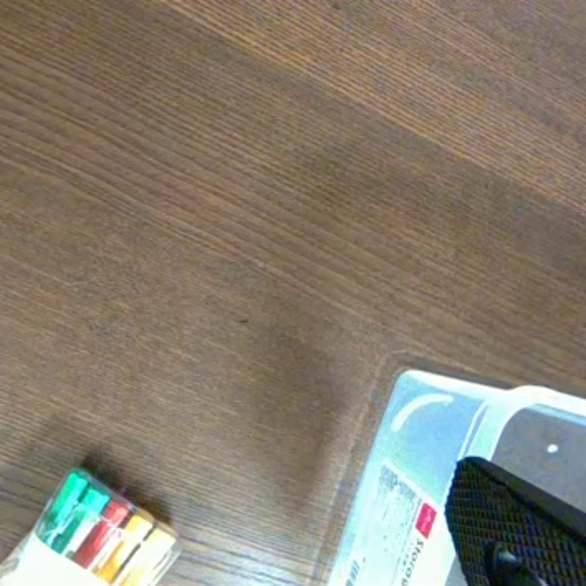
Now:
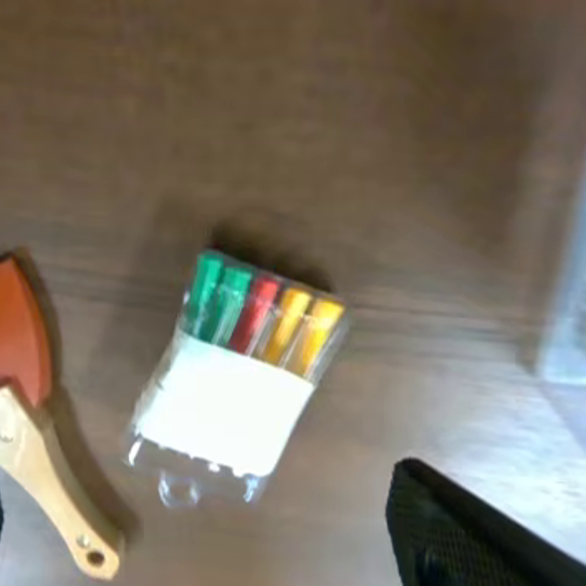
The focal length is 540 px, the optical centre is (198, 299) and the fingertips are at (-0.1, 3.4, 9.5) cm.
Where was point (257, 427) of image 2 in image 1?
out of view
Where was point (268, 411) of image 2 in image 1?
out of view
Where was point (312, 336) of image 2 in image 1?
[143, 562]
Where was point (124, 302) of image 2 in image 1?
out of view
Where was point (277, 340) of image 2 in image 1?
[114, 560]
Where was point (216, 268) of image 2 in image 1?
[80, 487]
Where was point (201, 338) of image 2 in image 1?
[52, 547]
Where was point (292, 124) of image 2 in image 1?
[167, 385]
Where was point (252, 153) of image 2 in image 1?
[133, 398]
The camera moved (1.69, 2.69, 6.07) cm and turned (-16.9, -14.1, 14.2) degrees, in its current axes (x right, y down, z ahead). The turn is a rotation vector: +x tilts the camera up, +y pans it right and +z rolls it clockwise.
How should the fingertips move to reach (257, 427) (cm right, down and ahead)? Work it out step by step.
Same point in image 1: out of view, so can't triangulate
Depth by eye ≈ 23.5 cm
Right of the camera = (x − centre x) × depth ÷ focal length = (257 − 198) × 23.5 ÷ 540 = 2.6 cm
Down from the camera = (y − centre y) × depth ÷ focal length = (427 − 299) × 23.5 ÷ 540 = 5.6 cm
From the fingertips = (right, down, depth) − fingertips = (2.6, 5.6, 23.5) − (-0.1, 3.4, 9.5) = (2.7, 2.2, 14.0) cm
Between the fingers? no
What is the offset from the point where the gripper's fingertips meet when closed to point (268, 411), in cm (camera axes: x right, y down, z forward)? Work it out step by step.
Same point in image 1: out of view, so can't triangulate
Depth by eye ≈ 23.3 cm
Right of the camera = (x − centre x) × depth ÷ focal length = (268 − 198) × 23.3 ÷ 540 = 3.0 cm
Down from the camera = (y − centre y) × depth ÷ focal length = (411 − 299) × 23.3 ÷ 540 = 4.8 cm
From the fingertips = (right, down, depth) − fingertips = (3.0, 4.8, 23.3) − (-0.1, 3.4, 9.5) = (3.1, 1.4, 13.8) cm
Between the fingers? no
